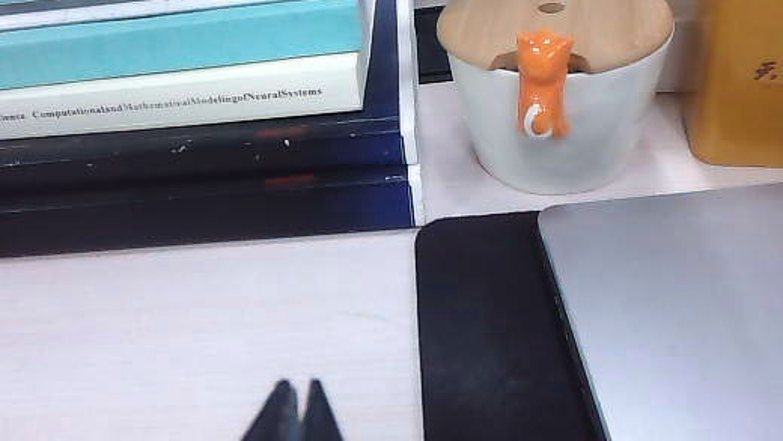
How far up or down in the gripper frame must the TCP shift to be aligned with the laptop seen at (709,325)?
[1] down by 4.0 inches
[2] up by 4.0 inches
1
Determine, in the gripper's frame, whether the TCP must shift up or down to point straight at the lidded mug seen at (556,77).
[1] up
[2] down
2
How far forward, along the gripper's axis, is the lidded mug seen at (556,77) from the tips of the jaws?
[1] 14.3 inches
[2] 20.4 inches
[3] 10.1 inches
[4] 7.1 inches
4
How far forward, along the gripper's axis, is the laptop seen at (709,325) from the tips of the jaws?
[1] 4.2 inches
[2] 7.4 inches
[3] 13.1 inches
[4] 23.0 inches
1
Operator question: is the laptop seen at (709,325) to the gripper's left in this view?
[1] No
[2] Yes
1
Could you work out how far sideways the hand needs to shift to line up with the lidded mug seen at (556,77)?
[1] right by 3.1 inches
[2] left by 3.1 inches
1
